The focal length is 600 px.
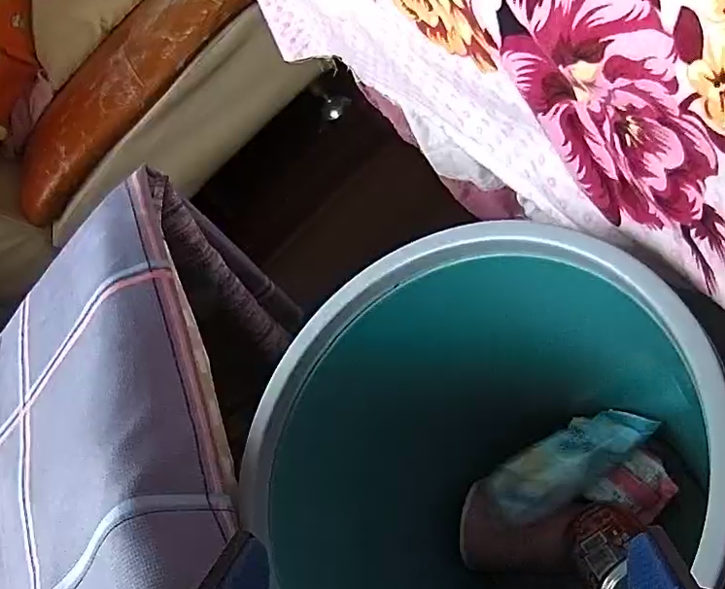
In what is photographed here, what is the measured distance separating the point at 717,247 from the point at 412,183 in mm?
893

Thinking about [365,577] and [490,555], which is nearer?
[365,577]

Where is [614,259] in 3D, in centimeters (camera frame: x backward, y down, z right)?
(-22.7, -1.6, 10.1)

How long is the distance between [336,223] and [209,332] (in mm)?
587

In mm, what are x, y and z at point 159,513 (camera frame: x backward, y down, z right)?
(-248, 95, -95)

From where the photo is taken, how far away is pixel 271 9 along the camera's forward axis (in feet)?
1.834

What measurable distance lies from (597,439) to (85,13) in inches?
56.62

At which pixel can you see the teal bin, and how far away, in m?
[362,441], 0.343 m

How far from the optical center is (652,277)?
214 millimetres

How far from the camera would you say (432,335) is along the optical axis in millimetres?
332

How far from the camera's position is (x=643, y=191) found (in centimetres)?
21.4

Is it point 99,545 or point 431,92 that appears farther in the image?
point 431,92

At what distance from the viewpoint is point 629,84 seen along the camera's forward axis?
17.8 cm

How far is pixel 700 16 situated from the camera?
0.138 metres

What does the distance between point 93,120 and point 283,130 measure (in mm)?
448

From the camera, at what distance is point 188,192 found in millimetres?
1141

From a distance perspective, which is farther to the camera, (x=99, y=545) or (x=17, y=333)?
(x=17, y=333)

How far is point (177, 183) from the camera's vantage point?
3.661 feet
